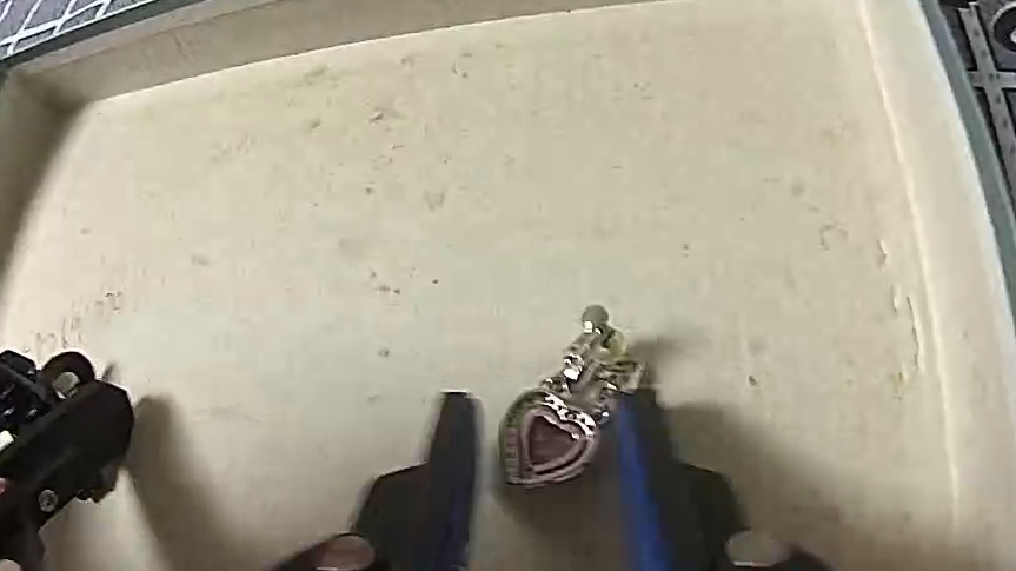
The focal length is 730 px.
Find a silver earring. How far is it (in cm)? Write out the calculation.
Position in the image: (546, 442)
Edge pixels: (512, 485), (624, 341)
Span in pixels = √((624 − 512)² + (485 − 341)²) = 182 px
Actual span ≈ 3.5 cm
Distance from the camera = focal length × actual span ÷ span in pixels = 730 × 3.5 ÷ 182 = 14.0 cm
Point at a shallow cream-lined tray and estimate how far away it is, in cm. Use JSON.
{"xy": [317, 203], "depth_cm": 17.5}
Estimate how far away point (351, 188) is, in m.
0.175
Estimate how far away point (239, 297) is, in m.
0.168
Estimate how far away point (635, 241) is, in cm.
15.1
